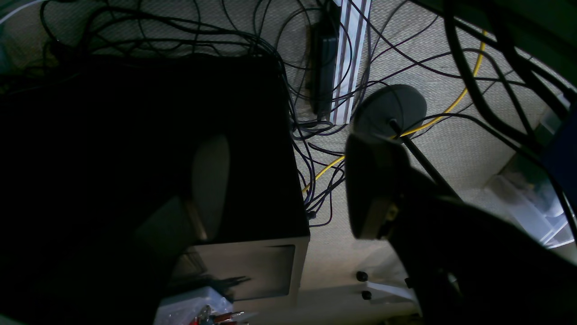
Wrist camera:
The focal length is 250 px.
(1) Estimate the distance from the camera to pixel (520, 192).
Options: 624 mm | 1042 mm
Solution: 1042 mm
(2) Looking at this photo, what's the depth of the dark box @ (148, 144)?
Options: 339 mm | 700 mm | 1446 mm | 2989 mm
Solution: 339 mm
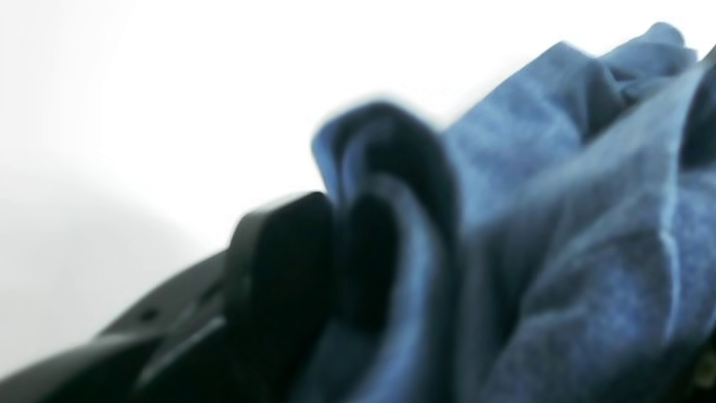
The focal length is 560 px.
(3) Estimate the distance from the camera to pixel (142, 190).
Options: 50 mm | 162 mm | 90 mm | 292 mm
Solution: 292 mm
(4) Looking at this photo, what's the depth of pixel (152, 261)?
Options: 145 mm | 277 mm
Solution: 277 mm
